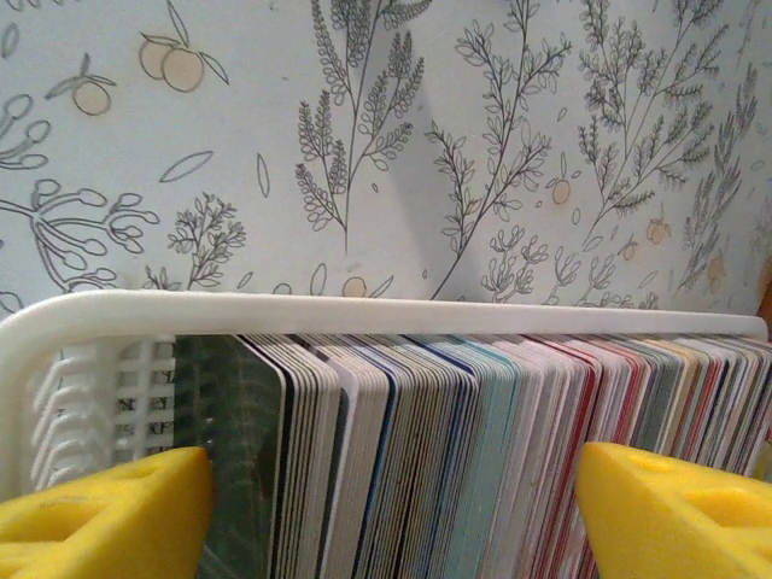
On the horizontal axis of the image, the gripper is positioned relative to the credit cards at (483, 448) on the left.
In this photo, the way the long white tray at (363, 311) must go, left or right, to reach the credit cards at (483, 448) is right.
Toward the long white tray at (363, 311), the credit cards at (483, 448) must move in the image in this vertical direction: up.
